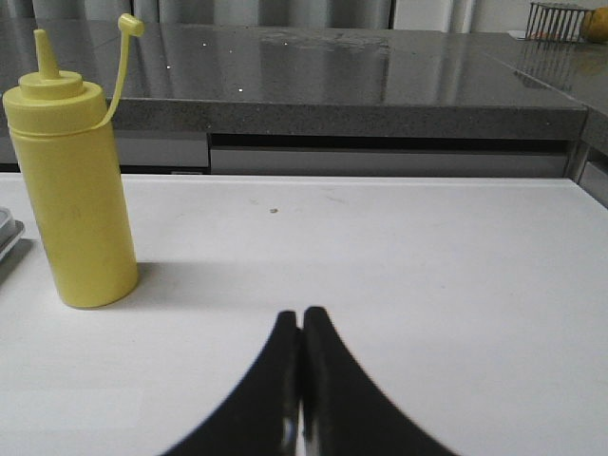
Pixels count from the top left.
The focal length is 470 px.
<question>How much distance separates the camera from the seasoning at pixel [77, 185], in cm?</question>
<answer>Estimated at 31.8 centimeters.</answer>
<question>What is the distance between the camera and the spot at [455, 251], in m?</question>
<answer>Approximately 0.456 meters.</answer>
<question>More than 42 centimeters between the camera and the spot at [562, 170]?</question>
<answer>yes</answer>
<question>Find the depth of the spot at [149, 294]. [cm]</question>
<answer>It's about 38.6 centimeters away.</answer>
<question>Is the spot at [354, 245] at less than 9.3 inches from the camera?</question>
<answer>no</answer>
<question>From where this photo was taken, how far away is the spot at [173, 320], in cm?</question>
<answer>Depth: 36.0 centimeters.</answer>
